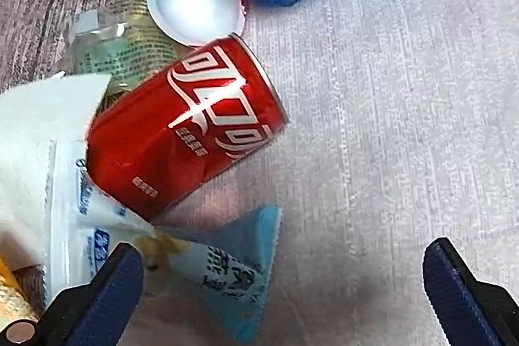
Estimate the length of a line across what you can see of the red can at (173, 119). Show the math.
Actual span ≈ 6.0 cm
Edge pixels: (146, 78), (213, 179)
Span in the image = √((213 − 146)² + (179 − 78)²) = 121 px
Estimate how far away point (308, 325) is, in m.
0.190
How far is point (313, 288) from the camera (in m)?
0.196
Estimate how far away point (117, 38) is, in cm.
22.1
